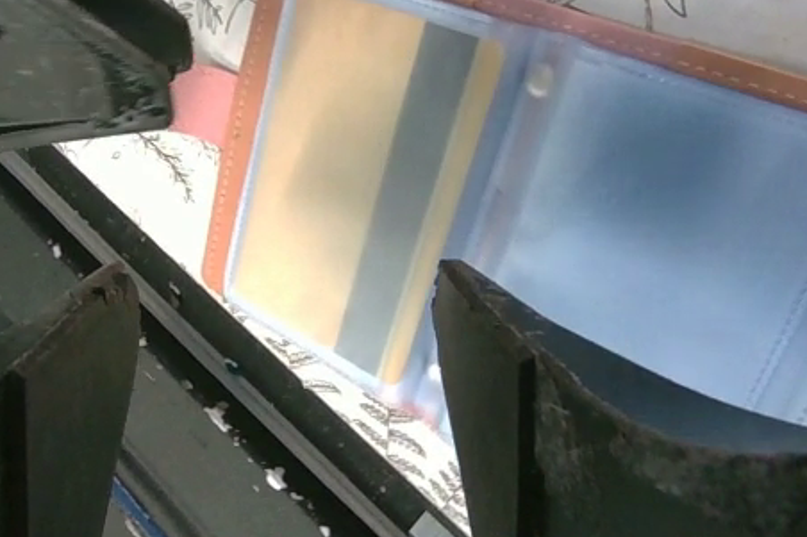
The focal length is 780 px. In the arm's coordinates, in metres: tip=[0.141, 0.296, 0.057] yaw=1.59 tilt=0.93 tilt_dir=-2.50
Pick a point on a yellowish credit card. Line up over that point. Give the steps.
Yellowish credit card: at (365, 175)
Where the gripper would land: (393, 238)
Error right in the picture ≈ -0.009 m
Error up in the picture ≈ 0.014 m
Picture right, in the arm's axes = (cos(yaw), sin(yaw)) = (cos(1.59), sin(1.59)) = (-0.019, 1.000)
Picture up, in the arm's axes = (-sin(yaw), cos(yaw)) = (-1.000, -0.019)
Move = error right · picture right + error up · picture up = -0.009 · (-0.019, 1.000) + 0.014 · (-1.000, -0.019) = (-0.014, -0.009) m
Target = tip + move = (0.141, 0.296) + (-0.014, -0.009) = (0.127, 0.287) m
Distance to move = √((-0.014)² + (-0.009)²) = 0.017 m
Lined up before moving (within 0.02 m)? 0.017 < 0.02, so yes
